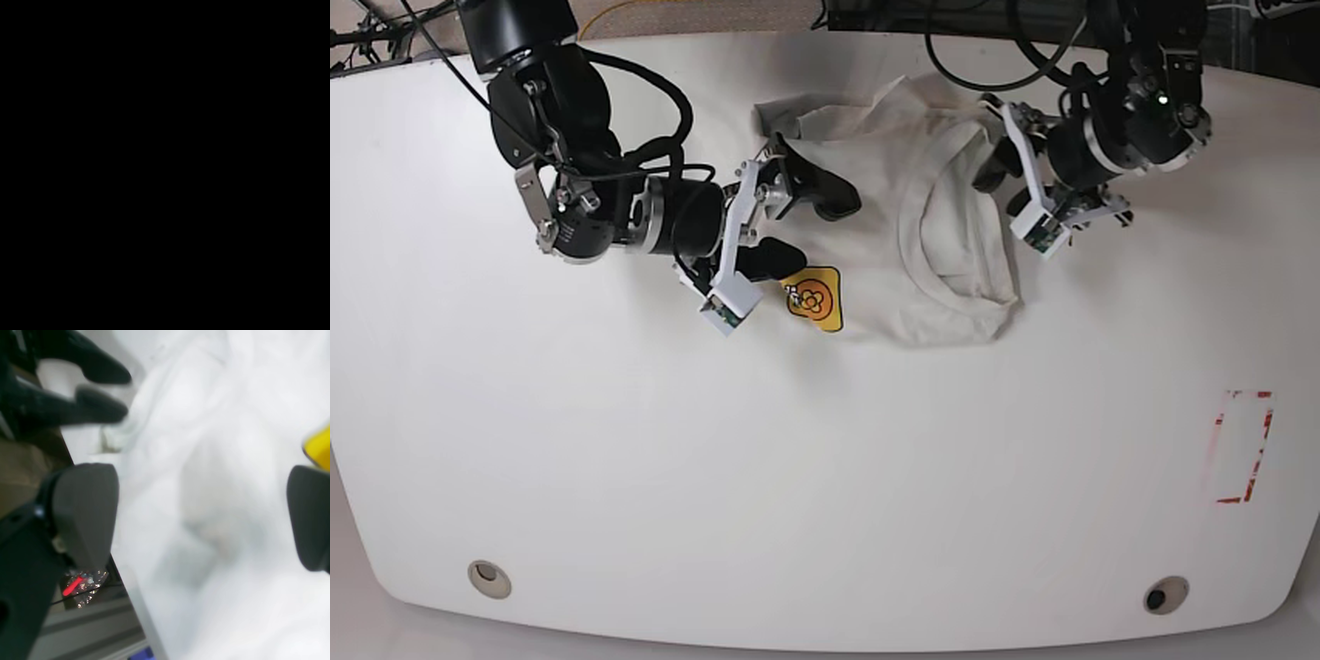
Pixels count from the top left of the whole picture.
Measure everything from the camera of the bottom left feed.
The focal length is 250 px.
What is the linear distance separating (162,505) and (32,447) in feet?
2.614

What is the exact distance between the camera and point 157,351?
312 millimetres

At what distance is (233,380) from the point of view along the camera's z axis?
0.877ft

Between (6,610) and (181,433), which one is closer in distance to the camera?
(6,610)

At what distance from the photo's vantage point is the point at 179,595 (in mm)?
261

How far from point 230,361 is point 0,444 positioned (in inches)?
32.19

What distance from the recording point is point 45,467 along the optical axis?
95.5 cm

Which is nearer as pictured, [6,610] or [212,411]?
[6,610]

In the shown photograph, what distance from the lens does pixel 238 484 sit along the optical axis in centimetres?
25.3

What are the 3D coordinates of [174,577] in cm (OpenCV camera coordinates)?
(1.1, 8.7, 26.5)

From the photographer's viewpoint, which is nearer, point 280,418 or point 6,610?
point 6,610

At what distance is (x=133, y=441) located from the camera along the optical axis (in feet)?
1.013

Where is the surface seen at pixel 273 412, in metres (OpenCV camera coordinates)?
(0.113, -0.086, 0.248)

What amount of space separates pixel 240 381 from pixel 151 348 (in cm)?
12.7

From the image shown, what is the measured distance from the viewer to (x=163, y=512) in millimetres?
280

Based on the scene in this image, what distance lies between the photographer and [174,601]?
0.261 m

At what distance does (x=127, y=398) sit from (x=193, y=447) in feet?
0.361

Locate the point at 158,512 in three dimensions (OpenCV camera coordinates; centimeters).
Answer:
(-0.5, 2.0, 28.1)

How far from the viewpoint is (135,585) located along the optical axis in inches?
10.84

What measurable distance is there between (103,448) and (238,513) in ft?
0.637
